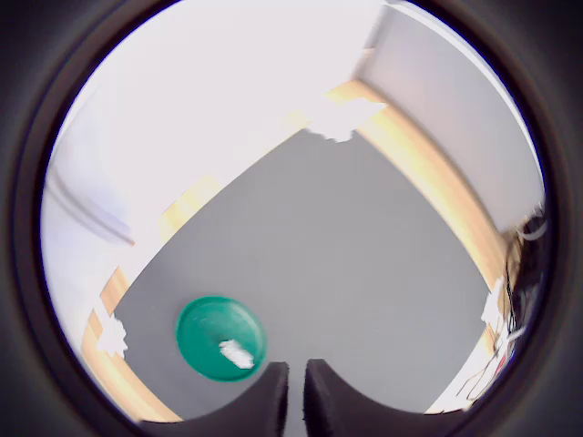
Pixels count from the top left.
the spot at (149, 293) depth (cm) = 20.5
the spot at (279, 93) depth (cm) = 22.7
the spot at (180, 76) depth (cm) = 11.6
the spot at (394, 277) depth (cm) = 22.9
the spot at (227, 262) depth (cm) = 22.3
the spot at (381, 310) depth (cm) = 21.9
